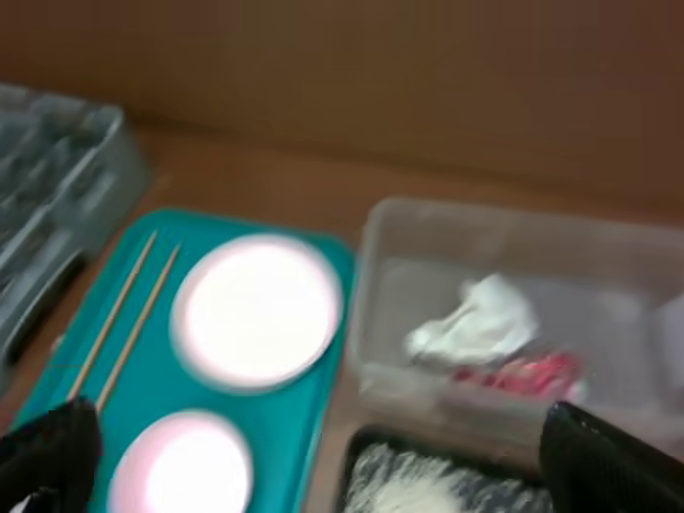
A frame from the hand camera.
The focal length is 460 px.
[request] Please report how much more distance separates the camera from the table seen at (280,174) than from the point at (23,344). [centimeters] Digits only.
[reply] 14.1
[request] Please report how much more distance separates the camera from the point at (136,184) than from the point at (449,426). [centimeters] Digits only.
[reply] 16.4
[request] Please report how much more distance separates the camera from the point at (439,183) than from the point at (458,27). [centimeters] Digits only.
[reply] 16.3
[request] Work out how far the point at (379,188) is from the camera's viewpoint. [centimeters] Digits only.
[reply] 63.3
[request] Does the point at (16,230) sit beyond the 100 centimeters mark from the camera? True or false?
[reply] False
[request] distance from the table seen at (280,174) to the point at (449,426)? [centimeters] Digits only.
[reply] 39.5
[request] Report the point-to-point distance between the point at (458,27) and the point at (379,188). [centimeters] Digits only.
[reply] 22.3
